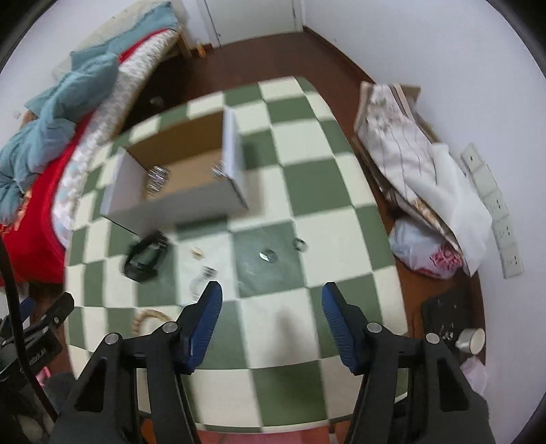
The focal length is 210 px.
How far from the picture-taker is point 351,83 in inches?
38.56

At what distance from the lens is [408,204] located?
0.494 m

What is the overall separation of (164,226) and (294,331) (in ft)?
0.685

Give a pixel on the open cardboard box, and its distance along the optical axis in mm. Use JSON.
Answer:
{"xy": [191, 164], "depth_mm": 294}

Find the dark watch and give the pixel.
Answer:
[145, 254]

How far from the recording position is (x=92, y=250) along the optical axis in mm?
273

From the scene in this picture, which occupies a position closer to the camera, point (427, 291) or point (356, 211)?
point (356, 211)

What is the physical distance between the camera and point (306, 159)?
27.0 centimetres

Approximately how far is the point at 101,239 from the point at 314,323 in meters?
0.359

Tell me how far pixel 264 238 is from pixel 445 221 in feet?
1.485

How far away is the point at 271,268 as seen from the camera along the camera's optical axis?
227 millimetres

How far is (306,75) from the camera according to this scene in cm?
104.3

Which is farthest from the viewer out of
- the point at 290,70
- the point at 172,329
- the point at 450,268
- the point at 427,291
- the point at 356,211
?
the point at 290,70

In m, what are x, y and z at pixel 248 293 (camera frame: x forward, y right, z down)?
(0.221, -0.025, 0.067)

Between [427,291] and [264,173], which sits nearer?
[264,173]

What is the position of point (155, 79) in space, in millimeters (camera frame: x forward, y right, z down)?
(1393, -1124, -1470)

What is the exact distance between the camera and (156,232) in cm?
24.4

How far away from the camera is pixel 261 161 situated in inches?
10.97

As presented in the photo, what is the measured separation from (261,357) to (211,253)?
0.132 meters
